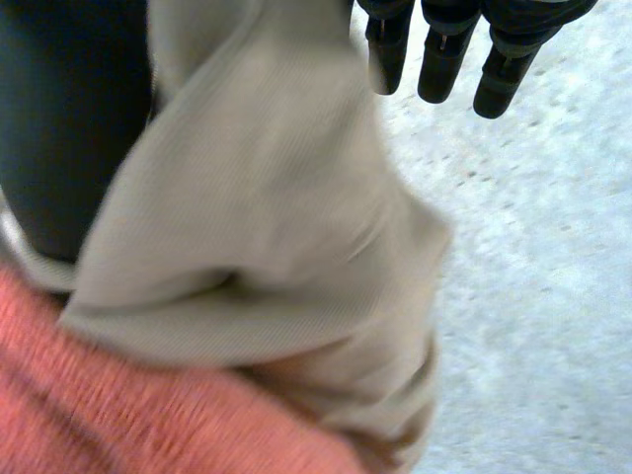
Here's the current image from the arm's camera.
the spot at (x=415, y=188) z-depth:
530mm
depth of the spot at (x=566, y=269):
502mm
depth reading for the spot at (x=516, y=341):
500mm
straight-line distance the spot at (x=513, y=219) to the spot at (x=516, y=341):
158mm
